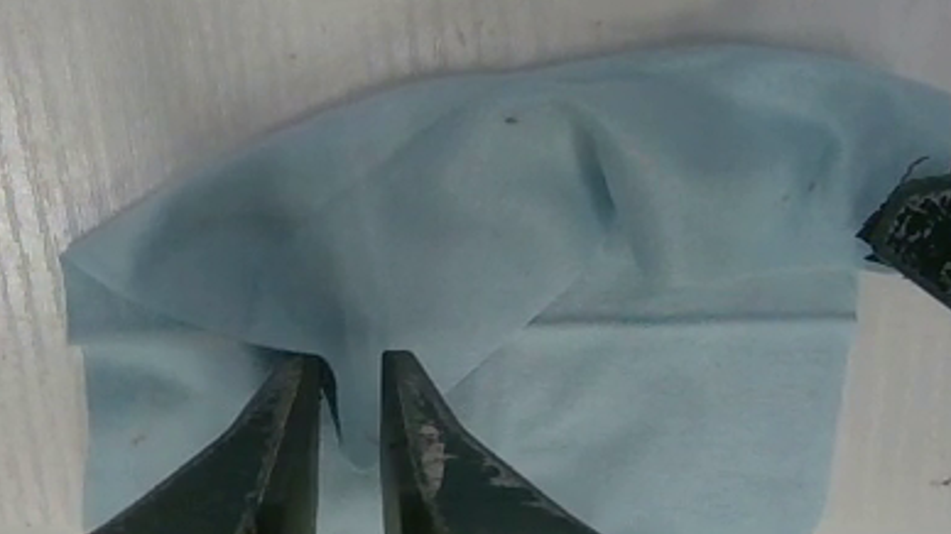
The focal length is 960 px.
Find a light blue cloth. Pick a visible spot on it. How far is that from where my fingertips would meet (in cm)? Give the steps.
Where the fingertips would meet: at (343, 374), depth ≈ 14.9 cm
Light blue cloth: at (609, 246), depth ≈ 15.5 cm
Ahead = object depth - fingertip depth = 15.5 - 14.9 = 0.6 cm
Right of the fingertips ≈ 4.3 cm
Down from the fingertips ≈ -2.0 cm
Distance = √(ahead² + right² + down²) = √(0.6² + 4.3² + (-2.0)²) = 4.8 cm
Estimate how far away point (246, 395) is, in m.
0.153
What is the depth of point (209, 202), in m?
0.146
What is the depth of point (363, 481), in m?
0.160
